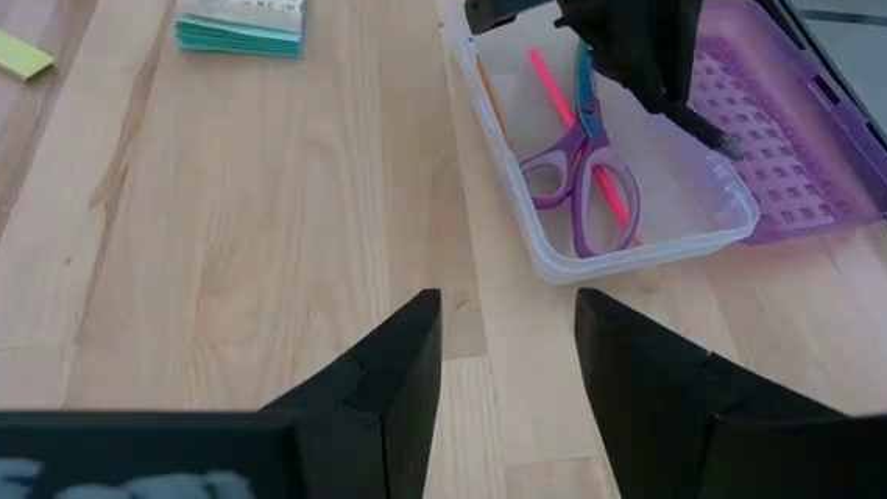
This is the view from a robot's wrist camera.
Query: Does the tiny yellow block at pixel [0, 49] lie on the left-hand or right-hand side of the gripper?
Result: Hmm, left.
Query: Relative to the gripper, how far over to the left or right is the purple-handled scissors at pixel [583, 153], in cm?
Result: Probably 6.5 cm right.
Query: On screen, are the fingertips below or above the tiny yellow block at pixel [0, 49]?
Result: In the 2D image, the fingertips are below the tiny yellow block at pixel [0, 49].
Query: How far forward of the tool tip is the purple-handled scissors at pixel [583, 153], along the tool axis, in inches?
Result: Close to 8.2 in.
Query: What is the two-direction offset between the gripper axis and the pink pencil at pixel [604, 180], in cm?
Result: Go 7.7 cm right and 3.0 cm down.
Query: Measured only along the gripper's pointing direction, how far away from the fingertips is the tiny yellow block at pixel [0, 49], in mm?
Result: Estimated 216 mm.
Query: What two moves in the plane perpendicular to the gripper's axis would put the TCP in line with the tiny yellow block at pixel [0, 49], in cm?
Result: Move 28.2 cm left and 4.7 cm up.
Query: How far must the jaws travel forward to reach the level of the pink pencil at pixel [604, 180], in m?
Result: Still 0.204 m.
